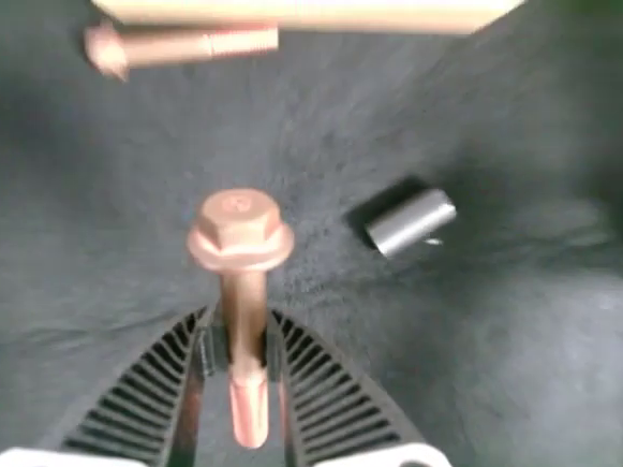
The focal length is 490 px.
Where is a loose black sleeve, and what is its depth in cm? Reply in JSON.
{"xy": [408, 219], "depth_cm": 19.9}
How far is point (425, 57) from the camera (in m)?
0.186
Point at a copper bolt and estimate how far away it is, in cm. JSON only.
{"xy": [239, 239], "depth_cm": 10.4}
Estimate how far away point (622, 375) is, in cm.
23.3
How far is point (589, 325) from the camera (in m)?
0.225
